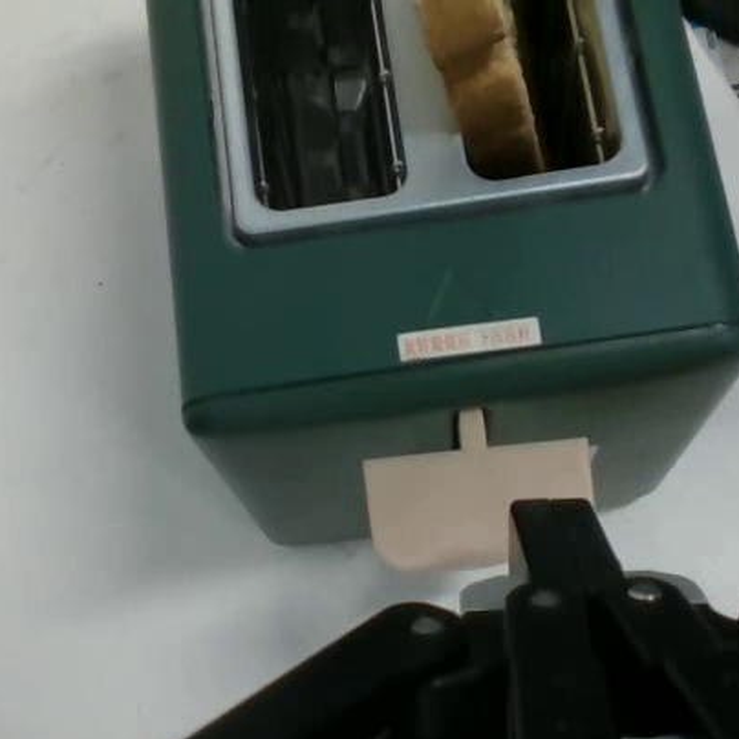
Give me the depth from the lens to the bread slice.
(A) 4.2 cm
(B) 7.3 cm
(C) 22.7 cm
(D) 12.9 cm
(C) 22.7 cm

